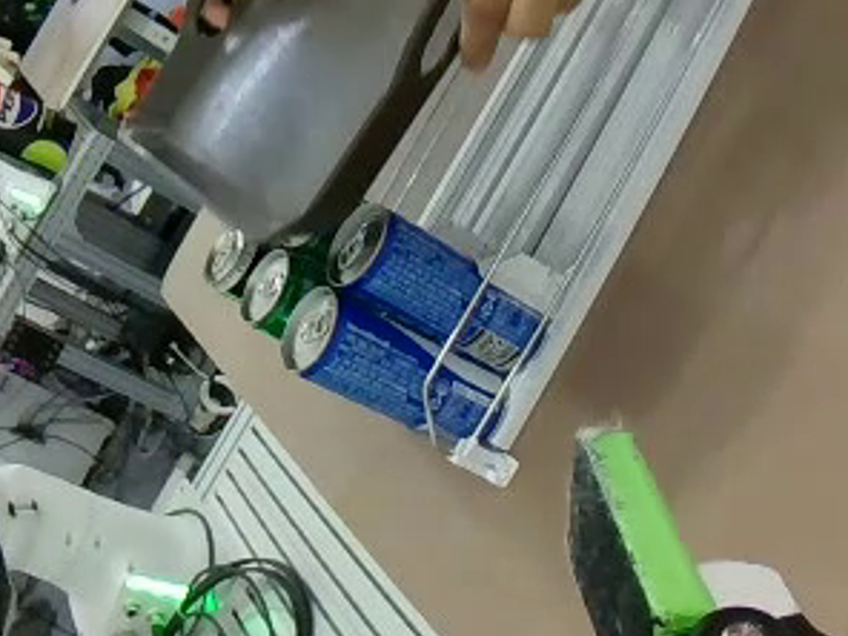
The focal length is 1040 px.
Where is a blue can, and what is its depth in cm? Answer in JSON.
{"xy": [399, 267], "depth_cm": 56.3}
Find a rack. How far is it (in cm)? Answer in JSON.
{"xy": [545, 159], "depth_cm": 71.1}
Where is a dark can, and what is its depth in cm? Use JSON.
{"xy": [273, 310], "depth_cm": 62.6}
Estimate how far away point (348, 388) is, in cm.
57.6
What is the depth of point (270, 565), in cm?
98.4
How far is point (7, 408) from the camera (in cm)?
343.4
